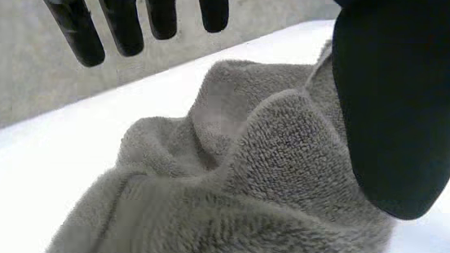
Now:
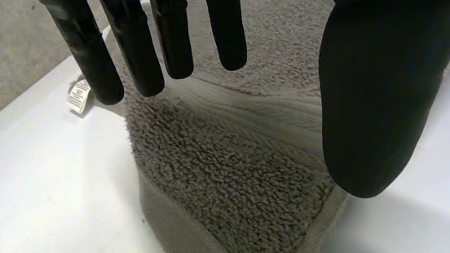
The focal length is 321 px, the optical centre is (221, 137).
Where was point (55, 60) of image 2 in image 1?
out of view
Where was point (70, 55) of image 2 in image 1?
[9, 126]
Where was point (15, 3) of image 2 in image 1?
out of view
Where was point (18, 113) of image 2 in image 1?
out of view
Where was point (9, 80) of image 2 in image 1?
out of view
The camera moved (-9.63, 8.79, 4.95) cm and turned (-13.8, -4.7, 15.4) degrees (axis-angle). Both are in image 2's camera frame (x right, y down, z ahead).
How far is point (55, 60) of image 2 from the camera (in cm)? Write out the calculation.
In image 1: out of view, so can't triangulate
Depth: about 60.9 cm
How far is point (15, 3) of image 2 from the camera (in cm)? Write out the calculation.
In image 1: out of view, so can't triangulate
Depth: about 55.2 cm
